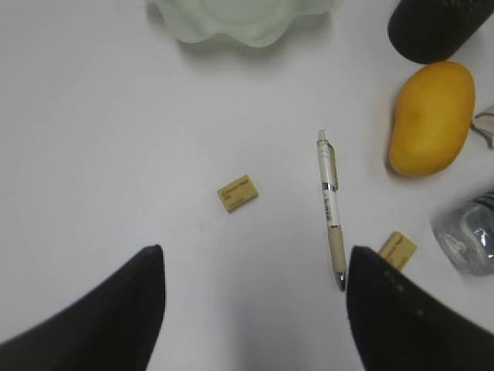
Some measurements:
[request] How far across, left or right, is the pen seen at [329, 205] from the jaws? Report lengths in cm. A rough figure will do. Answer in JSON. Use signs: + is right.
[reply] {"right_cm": 7}
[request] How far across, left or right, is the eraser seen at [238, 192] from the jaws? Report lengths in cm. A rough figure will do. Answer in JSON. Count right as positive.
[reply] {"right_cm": -1}
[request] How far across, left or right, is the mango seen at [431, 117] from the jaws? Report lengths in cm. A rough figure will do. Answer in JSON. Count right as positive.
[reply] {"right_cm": 15}
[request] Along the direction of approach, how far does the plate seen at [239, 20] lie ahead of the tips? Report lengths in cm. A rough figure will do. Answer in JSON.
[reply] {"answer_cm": 32}
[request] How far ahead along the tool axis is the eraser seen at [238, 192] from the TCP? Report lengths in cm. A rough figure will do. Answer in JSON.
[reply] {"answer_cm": 21}
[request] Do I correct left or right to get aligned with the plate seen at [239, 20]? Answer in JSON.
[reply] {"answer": "left"}
